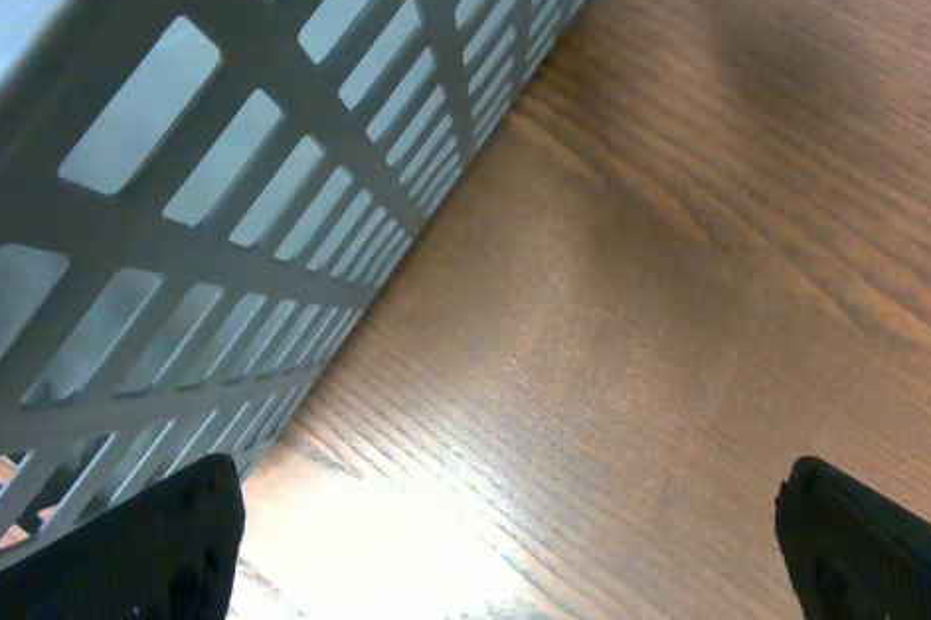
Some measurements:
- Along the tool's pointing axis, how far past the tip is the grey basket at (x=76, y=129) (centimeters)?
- 1.8 centimeters
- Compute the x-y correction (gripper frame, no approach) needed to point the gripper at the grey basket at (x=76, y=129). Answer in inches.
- Left 2.3 inches, up 2.0 inches
